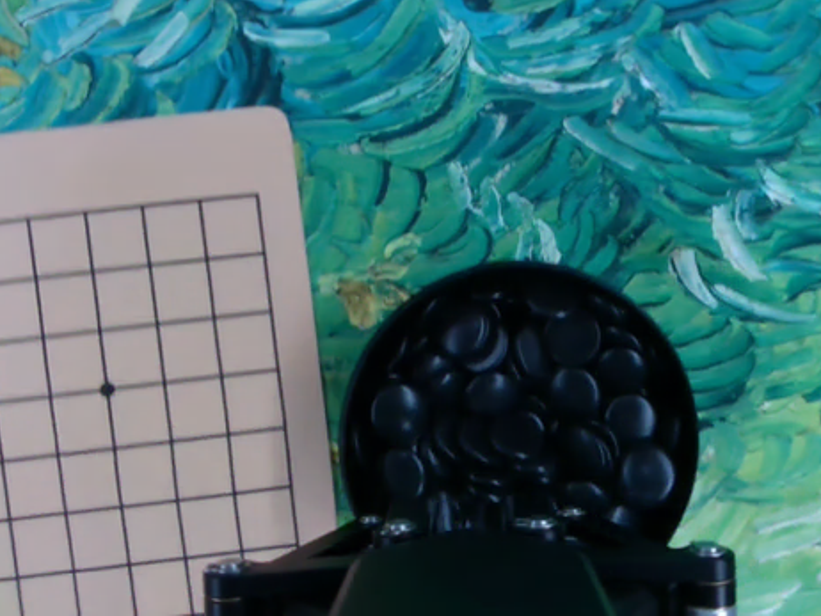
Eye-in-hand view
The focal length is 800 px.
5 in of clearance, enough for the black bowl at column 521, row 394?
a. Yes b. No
a. Yes

